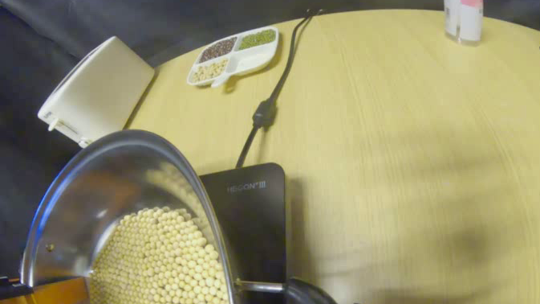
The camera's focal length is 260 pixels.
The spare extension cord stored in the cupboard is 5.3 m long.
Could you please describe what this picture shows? A metal pot holding pale round beans is in the foreground by a black cooktop on a light wooden table, with a white toaster and a divided white dish farther back.
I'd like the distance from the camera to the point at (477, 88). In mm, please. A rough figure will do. 250
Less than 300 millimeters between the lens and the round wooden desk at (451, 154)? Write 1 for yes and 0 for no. 1
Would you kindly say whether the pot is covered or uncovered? Uncovered
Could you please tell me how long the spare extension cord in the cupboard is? The spare extension cord is 5.3 m long.
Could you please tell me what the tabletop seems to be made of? It seems to be made of wood.
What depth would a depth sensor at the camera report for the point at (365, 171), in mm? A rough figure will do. 240
